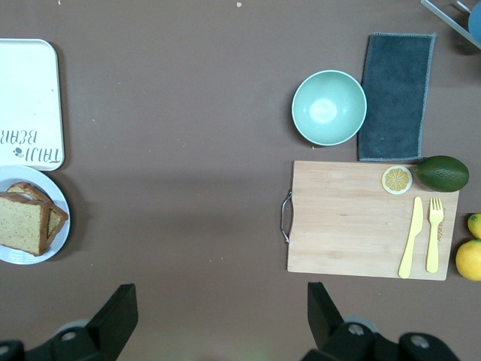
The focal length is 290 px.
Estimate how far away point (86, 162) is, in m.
0.623
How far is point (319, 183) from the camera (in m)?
0.586
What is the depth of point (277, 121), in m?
0.583
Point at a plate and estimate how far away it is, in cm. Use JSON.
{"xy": [12, 174], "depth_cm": 60.8}
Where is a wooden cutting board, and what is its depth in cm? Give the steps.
Pixel: (349, 229)
Endpoints: (293, 215), (453, 223)
Size in pixels = sqrt((453 - 293)^2 + (223 - 215)^2) = 160 px
Physical size: about 32.2 cm
Depth = focal length * physical size / size in pixels = 290 * 32.2 / 160 = 58.4 cm
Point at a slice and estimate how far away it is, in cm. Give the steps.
Pixel: (24, 217)
Endpoints: (21, 250), (25, 198)
Size in pixels = sqrt((25 - 21)^2 + (250 - 198)^2) = 52 px
Physical size: about 10.8 cm
Depth = focal length * physical size / size in pixels = 290 * 10.8 / 52 = 60.2 cm
